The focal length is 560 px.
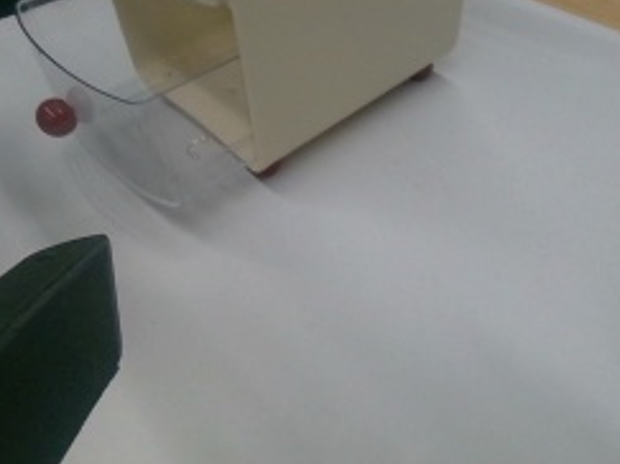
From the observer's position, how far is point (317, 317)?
237mm

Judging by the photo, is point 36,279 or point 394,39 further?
point 394,39

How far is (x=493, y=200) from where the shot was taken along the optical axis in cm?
27.7

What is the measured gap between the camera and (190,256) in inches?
10.39

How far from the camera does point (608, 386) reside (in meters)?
0.210

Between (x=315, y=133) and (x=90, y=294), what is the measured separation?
0.721ft

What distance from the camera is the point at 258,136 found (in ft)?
0.851

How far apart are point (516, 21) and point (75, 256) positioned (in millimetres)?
395

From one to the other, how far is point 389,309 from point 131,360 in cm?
10.9

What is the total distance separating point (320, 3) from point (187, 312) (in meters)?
0.147

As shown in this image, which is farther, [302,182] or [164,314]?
[302,182]

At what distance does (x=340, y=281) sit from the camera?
0.817 feet

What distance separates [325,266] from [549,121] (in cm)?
16.5

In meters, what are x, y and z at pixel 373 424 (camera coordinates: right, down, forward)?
(0.023, 0.071, 0.205)

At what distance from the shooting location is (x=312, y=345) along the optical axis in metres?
0.229

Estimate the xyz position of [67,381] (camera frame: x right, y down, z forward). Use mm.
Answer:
(-33, 20, 75)

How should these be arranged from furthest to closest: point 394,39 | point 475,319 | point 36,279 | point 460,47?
point 460,47, point 394,39, point 475,319, point 36,279

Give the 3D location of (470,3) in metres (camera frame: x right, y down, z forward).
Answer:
(0.122, -0.174, 0.416)

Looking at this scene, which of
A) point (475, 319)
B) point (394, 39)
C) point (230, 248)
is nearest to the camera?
point (475, 319)

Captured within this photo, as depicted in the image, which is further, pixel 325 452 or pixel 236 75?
pixel 236 75

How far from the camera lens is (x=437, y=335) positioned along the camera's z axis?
0.229m

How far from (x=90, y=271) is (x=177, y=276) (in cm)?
17.7

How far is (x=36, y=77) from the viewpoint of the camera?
0.377 meters
